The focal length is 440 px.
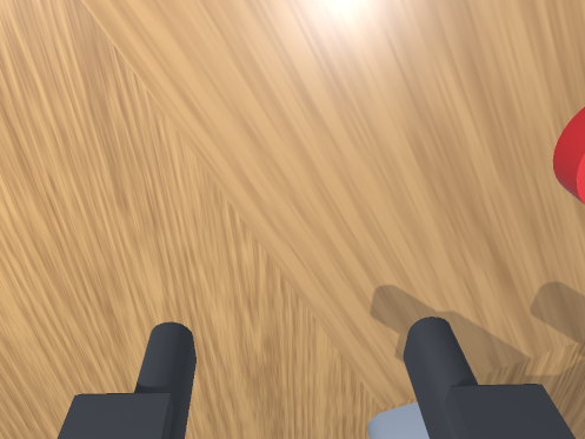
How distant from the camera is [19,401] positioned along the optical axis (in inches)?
11.78

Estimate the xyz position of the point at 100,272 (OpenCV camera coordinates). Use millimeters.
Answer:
(-108, 30, 242)

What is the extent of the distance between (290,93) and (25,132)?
0.124 metres

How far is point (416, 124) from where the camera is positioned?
0.669 feet

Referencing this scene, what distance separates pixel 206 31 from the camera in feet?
0.580

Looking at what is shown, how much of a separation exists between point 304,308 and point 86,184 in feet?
0.461

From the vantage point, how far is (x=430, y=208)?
0.229m

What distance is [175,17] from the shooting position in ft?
0.569

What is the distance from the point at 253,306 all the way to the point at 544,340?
0.188 meters

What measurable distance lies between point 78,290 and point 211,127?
0.425 feet

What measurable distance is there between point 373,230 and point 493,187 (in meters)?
0.063

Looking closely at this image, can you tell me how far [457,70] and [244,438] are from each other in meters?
0.293

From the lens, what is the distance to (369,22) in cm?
17.9

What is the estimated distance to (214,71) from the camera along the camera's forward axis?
0.609ft

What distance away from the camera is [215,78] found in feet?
0.614

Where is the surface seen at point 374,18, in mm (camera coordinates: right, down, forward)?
(33, -82, 178)

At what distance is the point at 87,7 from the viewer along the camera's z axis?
16.9 centimetres

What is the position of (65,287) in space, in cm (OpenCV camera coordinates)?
(-13.1, 3.9, 24.6)
